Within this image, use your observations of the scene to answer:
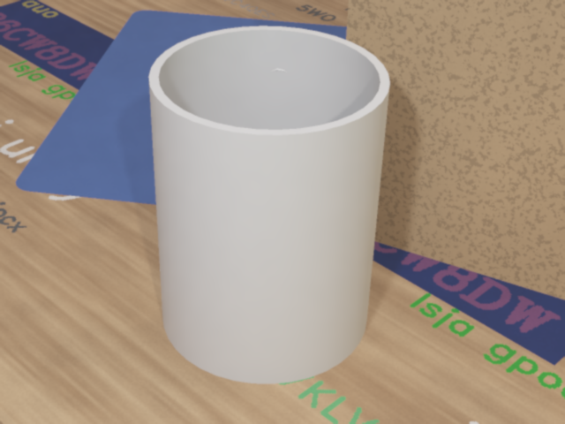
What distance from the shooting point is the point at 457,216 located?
1.242 ft

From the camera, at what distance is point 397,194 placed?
386 millimetres

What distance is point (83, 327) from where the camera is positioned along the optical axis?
0.355 m

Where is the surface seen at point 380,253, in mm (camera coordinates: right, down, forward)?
(40, 17, 397)

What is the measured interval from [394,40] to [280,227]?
97mm

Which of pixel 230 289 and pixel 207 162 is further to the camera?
pixel 230 289

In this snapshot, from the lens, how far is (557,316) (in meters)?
0.367

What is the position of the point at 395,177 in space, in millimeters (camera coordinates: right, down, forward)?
(44, -13, 383)

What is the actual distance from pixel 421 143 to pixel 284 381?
0.344 feet

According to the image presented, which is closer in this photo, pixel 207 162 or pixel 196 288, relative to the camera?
pixel 207 162

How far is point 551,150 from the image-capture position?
34.6cm

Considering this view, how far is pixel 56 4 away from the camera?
599mm

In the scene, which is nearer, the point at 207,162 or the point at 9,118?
the point at 207,162

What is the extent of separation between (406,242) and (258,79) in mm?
97

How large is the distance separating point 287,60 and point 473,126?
7.2 cm

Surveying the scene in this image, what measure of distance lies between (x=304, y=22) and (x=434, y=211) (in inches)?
9.39

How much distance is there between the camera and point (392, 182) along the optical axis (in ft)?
1.262

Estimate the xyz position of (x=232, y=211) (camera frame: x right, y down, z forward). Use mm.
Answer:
(-15, 0, 295)

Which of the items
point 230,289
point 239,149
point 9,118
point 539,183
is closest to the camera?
point 239,149

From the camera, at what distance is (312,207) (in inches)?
11.63

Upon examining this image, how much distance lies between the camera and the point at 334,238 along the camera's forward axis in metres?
0.307

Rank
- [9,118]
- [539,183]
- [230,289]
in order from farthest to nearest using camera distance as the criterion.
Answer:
[9,118], [539,183], [230,289]

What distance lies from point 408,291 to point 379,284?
0.038 ft
